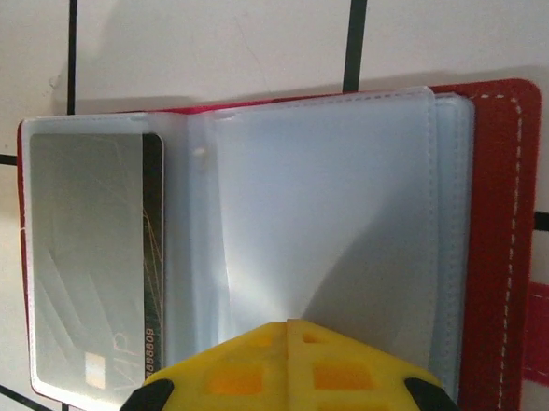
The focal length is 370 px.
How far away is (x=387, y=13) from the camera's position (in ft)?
0.283

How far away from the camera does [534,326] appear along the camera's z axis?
0.078m

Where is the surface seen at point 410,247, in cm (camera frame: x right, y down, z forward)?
(3.0, 0.9, 8.1)

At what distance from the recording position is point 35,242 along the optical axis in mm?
126

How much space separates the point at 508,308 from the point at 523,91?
0.147 ft

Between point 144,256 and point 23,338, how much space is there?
0.088m

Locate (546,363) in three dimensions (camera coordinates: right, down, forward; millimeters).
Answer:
(58, 34, 78)

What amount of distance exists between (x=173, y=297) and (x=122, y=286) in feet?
0.056

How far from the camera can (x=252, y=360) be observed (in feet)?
0.231

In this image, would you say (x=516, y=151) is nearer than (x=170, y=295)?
Yes

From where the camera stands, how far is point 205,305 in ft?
0.349

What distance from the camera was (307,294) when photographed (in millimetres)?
92

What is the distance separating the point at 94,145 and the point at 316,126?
71 millimetres

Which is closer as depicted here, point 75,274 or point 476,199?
point 476,199

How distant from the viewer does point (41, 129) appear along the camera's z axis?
12.2 cm

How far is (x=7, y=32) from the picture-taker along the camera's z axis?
141 mm

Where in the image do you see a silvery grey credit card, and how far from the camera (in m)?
(82, 258), 0.118 m
